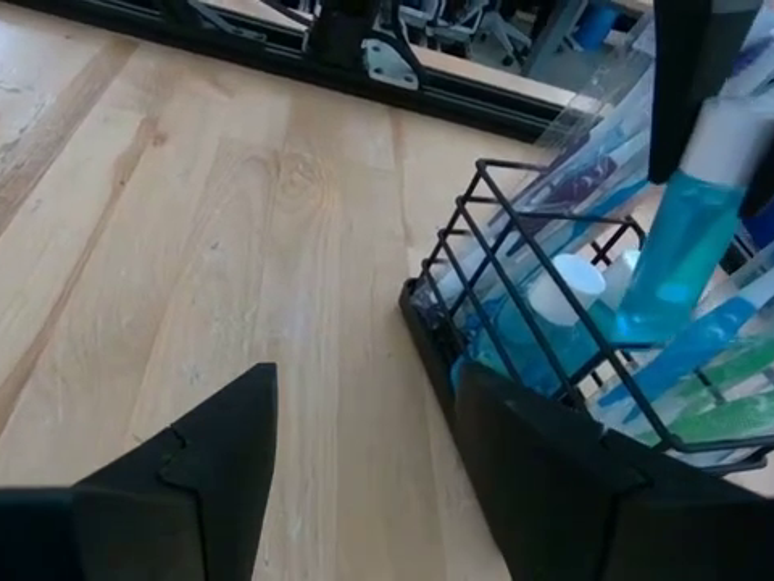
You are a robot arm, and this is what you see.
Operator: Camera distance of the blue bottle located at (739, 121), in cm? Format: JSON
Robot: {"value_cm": 14.4}
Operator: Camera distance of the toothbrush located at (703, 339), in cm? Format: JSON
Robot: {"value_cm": 16.8}
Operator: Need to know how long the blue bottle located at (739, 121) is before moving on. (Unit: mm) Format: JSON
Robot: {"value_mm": 84}
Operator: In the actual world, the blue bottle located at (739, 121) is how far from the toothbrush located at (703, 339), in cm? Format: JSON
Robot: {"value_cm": 6.8}
